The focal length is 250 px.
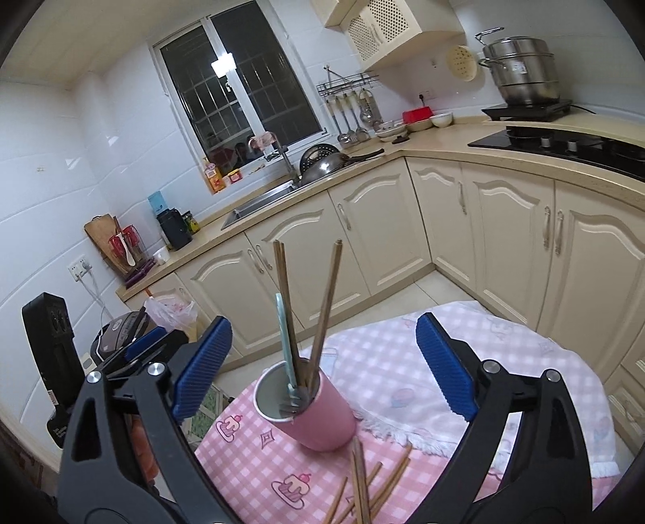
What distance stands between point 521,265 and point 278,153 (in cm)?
138.8

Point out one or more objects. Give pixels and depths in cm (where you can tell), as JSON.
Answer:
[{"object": "light blue utensil", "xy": [282, 335]}, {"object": "pink cup", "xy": [319, 419], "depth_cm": 19.8}, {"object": "white towel", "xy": [531, 352]}, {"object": "pink checked tablecloth", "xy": [258, 464]}]

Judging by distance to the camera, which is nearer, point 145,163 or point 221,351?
point 221,351

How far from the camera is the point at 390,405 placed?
254 millimetres

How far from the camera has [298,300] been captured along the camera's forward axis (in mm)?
1291

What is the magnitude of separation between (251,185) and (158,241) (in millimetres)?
746

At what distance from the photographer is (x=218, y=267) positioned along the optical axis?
112.5 centimetres

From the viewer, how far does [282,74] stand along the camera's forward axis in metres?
1.413

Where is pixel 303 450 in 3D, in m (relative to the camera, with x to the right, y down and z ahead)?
(-0.027, 0.255, 0.236)

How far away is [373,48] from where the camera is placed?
1141 millimetres

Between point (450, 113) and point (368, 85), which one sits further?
point (368, 85)

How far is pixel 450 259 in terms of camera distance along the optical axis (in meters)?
1.194

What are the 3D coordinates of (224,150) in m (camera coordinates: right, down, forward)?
(-0.689, -0.674, 1.520)

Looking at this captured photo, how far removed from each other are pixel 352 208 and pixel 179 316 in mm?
999

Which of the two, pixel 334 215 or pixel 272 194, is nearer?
pixel 334 215

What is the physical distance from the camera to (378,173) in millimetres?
1144

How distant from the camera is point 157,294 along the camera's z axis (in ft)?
3.580

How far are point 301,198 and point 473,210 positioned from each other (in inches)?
28.93
